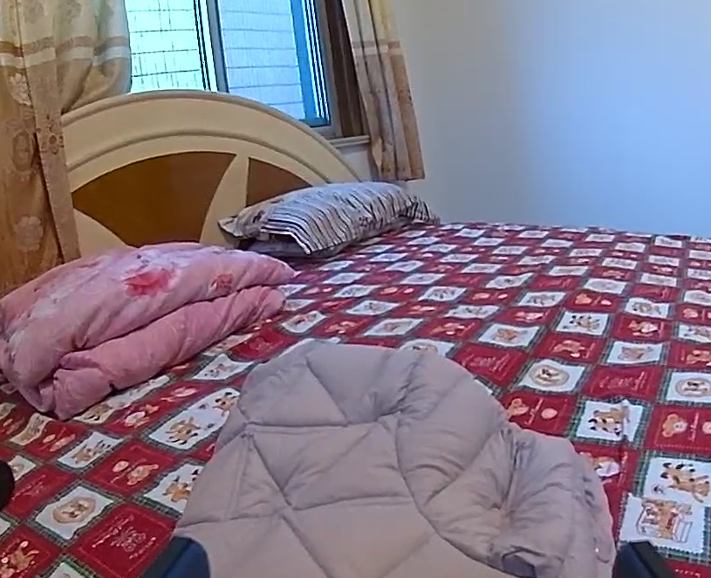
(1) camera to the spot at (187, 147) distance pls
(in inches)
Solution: 57.1
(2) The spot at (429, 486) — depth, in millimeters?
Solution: 295
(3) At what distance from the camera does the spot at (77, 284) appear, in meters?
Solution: 0.901
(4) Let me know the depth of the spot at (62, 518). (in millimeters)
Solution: 475
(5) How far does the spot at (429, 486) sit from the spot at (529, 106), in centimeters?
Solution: 226.9
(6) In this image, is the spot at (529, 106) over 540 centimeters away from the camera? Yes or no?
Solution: No.
